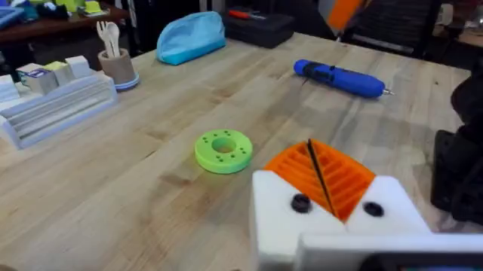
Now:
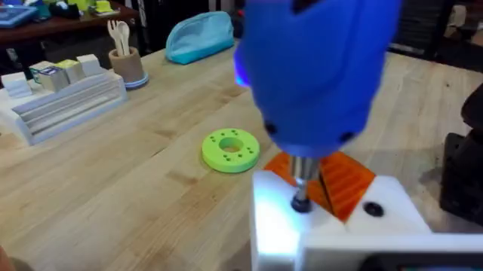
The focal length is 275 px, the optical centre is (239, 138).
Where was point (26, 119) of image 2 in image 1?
[14, 122]
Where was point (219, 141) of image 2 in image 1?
[212, 142]
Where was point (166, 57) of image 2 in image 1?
[157, 58]
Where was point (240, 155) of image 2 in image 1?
[233, 155]
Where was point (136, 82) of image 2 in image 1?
[127, 83]
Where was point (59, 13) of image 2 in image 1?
[47, 15]
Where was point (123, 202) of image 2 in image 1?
[115, 206]
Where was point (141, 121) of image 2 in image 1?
[132, 123]
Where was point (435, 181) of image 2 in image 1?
[426, 178]
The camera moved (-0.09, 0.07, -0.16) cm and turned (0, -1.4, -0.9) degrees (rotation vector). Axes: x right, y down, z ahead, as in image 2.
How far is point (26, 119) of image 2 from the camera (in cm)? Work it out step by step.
Same point in image 1: (14, 122)
Lens distortion: small
Without the rotation = (14, 122) rotated by (0, 1.4, 0.9) degrees = (25, 119)
Parallax in x = 25 - 26 = -1 px, too small to triangulate
Depth by eye ≈ 42.8 cm
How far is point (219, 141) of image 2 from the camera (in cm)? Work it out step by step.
Same point in image 1: (212, 142)
Lens distortion: small
Without the rotation = (212, 142) rotated by (0, 1.4, 0.9) degrees = (219, 142)
Parallax in y = 142 - 141 = 1 px, too small to triangulate
Depth by eye ≈ 42.5 cm
